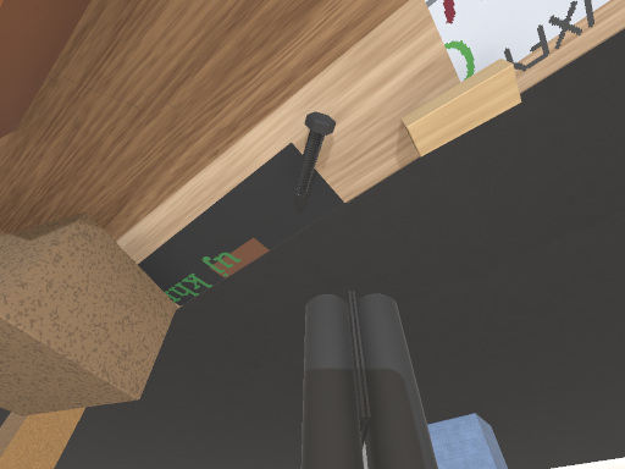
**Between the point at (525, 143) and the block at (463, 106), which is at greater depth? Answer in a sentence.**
From the camera's viewpoint, the farther of the point at (525, 143) and the block at (463, 106) is the point at (525, 143).

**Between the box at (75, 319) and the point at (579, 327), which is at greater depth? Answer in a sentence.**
From the camera's viewpoint, the farther of the box at (75, 319) and the point at (579, 327) is the point at (579, 327).

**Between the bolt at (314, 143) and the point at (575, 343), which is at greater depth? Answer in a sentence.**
From the camera's viewpoint, the farther of the bolt at (314, 143) and the point at (575, 343) is the point at (575, 343).

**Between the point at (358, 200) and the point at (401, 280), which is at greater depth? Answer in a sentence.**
From the camera's viewpoint, the farther of the point at (358, 200) and the point at (401, 280) is the point at (401, 280).

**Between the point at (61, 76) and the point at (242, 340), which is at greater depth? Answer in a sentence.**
From the camera's viewpoint, the farther of the point at (61, 76) and the point at (242, 340) is the point at (242, 340).

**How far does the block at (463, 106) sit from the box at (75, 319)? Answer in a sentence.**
Taking depth into account, the box at (75, 319) and the block at (463, 106) are 219 mm apart.

